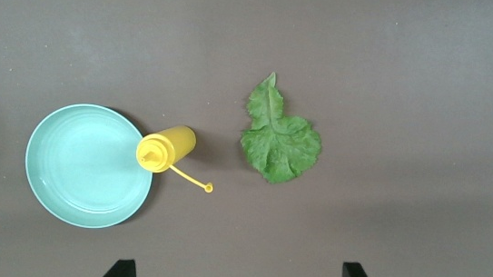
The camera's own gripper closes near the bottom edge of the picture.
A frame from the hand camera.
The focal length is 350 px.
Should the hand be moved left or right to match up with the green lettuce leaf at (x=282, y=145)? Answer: Easy: right.
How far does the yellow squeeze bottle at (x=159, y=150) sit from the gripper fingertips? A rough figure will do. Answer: My estimate: 28 centimeters.
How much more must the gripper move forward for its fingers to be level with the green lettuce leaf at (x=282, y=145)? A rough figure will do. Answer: 40 centimeters more.
